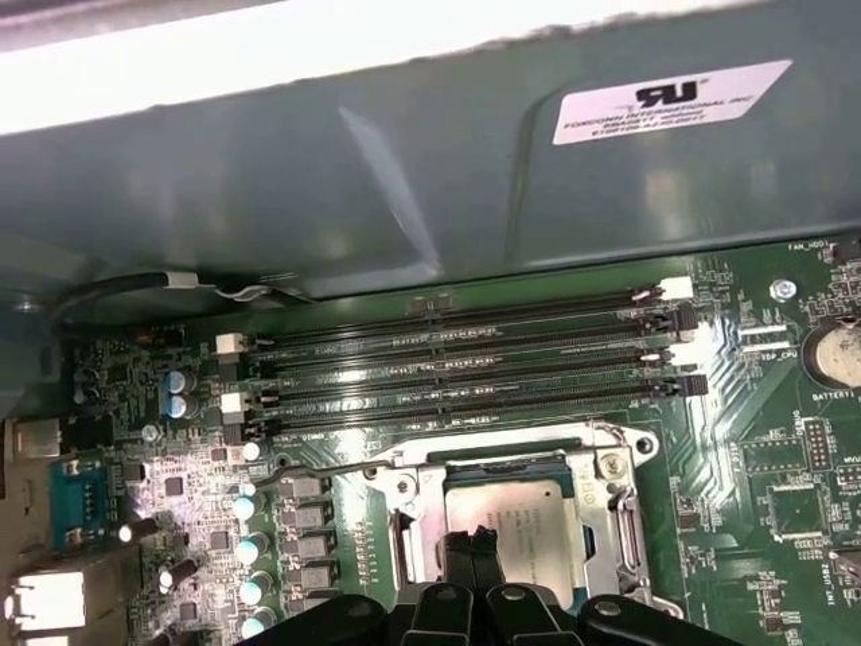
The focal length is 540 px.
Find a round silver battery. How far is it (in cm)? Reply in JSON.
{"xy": [837, 354], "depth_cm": 16.9}
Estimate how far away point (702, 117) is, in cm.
8.4
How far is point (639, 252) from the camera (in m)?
0.18
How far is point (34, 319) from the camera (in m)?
0.16
